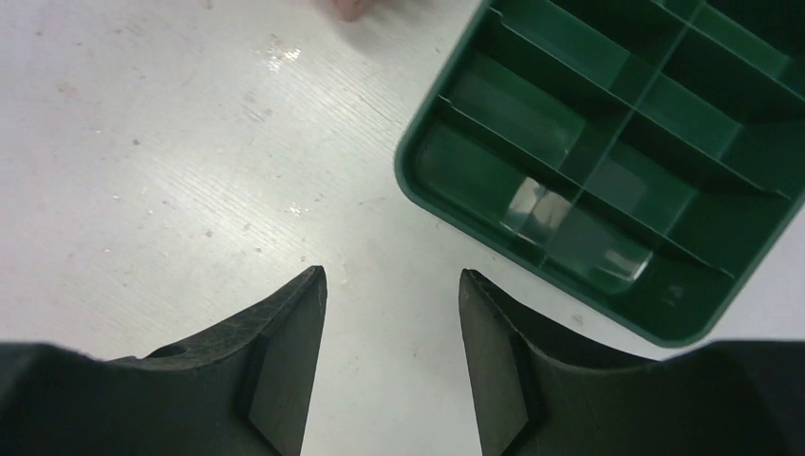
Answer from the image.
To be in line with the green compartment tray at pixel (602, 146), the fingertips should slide 139 mm right.
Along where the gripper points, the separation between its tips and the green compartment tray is 136 mm.
